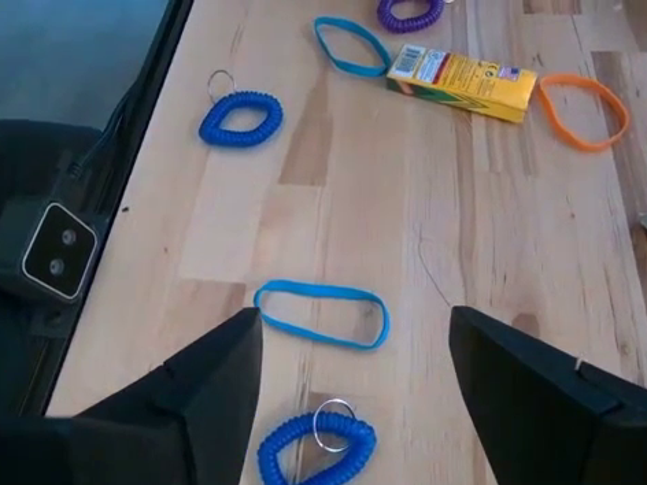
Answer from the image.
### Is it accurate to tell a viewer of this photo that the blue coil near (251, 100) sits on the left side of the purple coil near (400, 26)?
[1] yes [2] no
[1]

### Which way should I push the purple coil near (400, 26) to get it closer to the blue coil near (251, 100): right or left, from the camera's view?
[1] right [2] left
[2]

